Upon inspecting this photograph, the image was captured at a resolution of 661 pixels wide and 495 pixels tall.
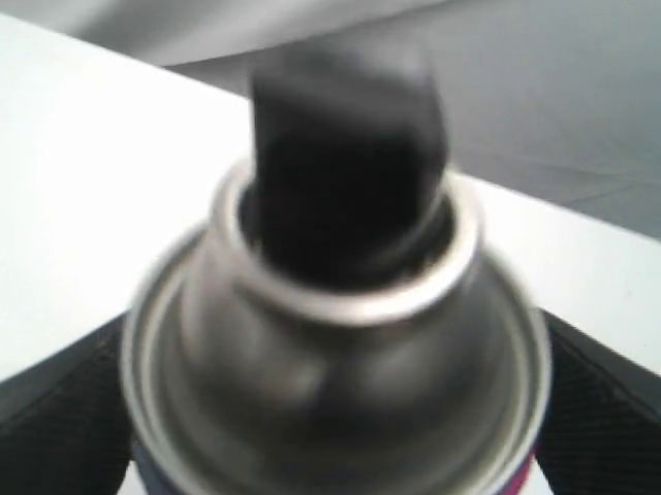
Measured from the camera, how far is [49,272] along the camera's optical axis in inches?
9.93

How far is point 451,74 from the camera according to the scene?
0.586 m

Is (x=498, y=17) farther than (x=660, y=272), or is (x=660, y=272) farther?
(x=498, y=17)

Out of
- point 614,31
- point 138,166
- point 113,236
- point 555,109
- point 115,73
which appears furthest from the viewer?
point 555,109

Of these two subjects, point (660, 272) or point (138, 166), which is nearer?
point (660, 272)

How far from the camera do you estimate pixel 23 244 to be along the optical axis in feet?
0.875

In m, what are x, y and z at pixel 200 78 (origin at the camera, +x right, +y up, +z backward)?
(-0.188, 0.217, -0.747)

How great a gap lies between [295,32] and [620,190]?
1.385 ft

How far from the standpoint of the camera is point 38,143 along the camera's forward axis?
34.2cm

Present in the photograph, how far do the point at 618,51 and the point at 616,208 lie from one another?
0.180 meters

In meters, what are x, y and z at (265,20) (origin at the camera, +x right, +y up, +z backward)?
(-0.080, 0.261, -0.644)

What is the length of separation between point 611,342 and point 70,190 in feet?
0.991

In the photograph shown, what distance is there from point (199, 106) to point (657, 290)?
324 mm

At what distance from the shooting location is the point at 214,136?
36.1 cm

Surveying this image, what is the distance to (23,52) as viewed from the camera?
457mm

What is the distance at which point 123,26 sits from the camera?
2.459ft

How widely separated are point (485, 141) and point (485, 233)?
1.144 feet

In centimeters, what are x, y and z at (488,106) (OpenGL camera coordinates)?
(18.2, 13.9, -58.8)

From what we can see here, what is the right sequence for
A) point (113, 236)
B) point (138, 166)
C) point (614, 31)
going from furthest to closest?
point (614, 31) > point (138, 166) > point (113, 236)

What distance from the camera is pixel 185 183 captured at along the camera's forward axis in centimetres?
31.6

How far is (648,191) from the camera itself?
22.03 inches

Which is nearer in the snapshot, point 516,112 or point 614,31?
point 614,31

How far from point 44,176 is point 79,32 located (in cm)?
58.8
